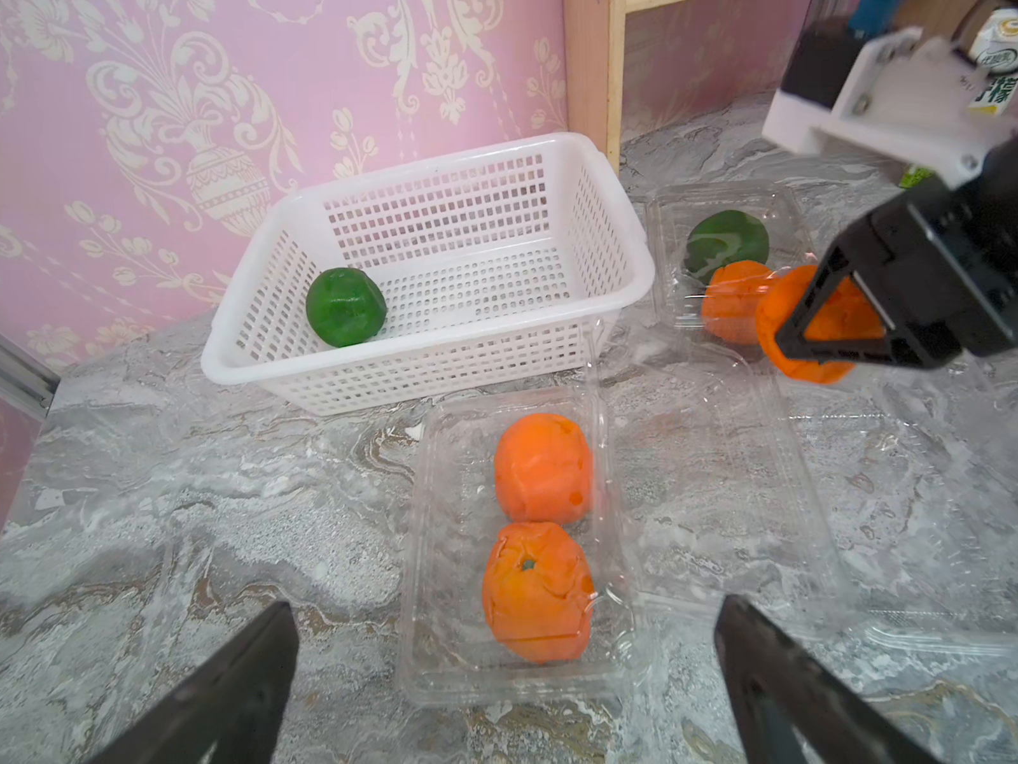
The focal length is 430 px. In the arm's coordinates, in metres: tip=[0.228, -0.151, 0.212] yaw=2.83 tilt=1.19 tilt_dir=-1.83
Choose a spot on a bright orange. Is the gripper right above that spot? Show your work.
Bright orange: pixel (539, 593)
Spot straight below the gripper: (553, 715)
Error right in the image ≈ -0.001 m
Error up in the image ≈ 0.044 m
Image right, in the arm's axes = (cos(yaw), sin(yaw)) = (cos(2.83), sin(2.83)) = (-0.952, 0.307)
Image up, in the arm's axes = (-sin(yaw), cos(yaw)) = (-0.307, -0.952)
Move = error right · image right + error up · image up = -0.001 · (-0.952, 0.307) + 0.044 · (-0.307, -0.952) = (-0.013, -0.042) m
Target = tip + move = (0.228, -0.151) + (-0.013, -0.042) = (0.215, -0.193) m
Distance to move = √((-0.013)² + (-0.042)²) = 0.044 m
Lined up (within 0.02 m)? 0.044 ≥ 0.02, so no
